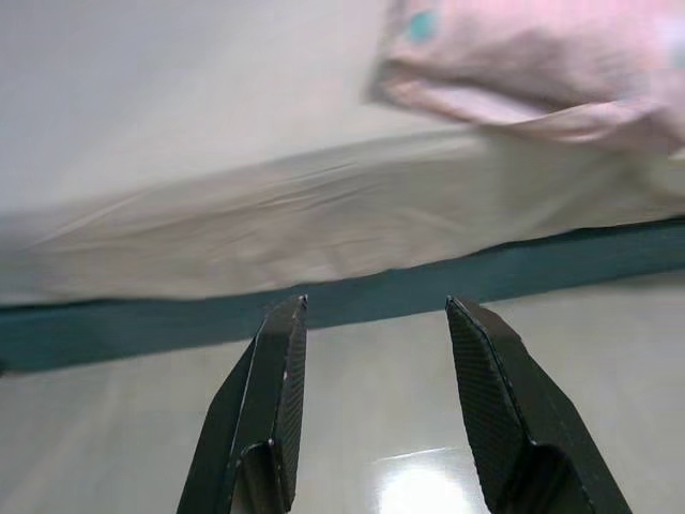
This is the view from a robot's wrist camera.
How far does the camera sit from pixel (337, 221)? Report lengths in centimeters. 60.0 centimeters.
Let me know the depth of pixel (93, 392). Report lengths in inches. 33.2 inches.
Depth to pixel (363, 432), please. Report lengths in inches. 30.5 inches.
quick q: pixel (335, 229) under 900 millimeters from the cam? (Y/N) Y.
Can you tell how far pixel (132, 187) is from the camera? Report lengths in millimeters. 550 millimeters.
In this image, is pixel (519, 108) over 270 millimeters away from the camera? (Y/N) Y.
